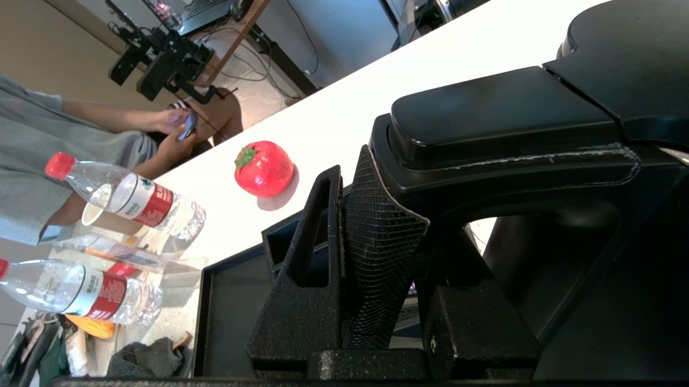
Query: So how far is the point at column 132, row 121 from the point at column 555, row 36, in centimetres? Leave out the unit.
Result: 120.8
Query: From where this photo was taken, how far away is the point at column 299, row 81, in centimetres? Leave out the unit.
Result: 144.5
Query: I'm checking: the point at column 154, row 74 further than 78 cm from the camera?
Result: Yep
Query: how far is it the point at column 132, row 143 to the point at column 154, row 74
Answer in centimetres. Leave out the unit.
Result: 24.1
Query: which one is more distant the point at column 21, row 179 or the point at column 132, row 143
Result: point at column 132, row 143
Query: 90 cm — is the point at column 555, row 36 closer than that to the camera?
Result: Yep
Query: 50 cm — is the point at column 132, row 121 closer than that to the camera?
Result: Nope
